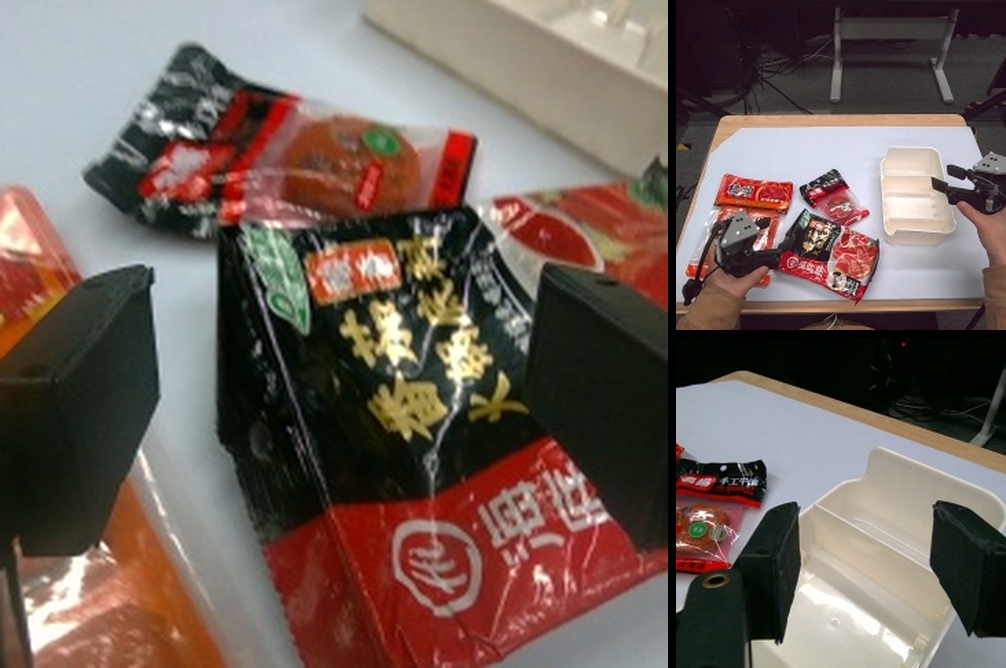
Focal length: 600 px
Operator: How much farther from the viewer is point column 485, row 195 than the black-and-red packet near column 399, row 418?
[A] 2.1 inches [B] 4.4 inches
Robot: [B]
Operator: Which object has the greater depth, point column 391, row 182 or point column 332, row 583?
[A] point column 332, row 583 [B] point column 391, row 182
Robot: [B]
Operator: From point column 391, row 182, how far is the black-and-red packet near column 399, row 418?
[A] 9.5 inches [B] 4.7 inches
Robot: [B]
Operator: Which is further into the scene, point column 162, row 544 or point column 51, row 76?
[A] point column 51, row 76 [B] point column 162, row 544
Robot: [A]
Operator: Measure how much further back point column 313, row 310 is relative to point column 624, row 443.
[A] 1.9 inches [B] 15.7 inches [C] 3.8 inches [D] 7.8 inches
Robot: [C]
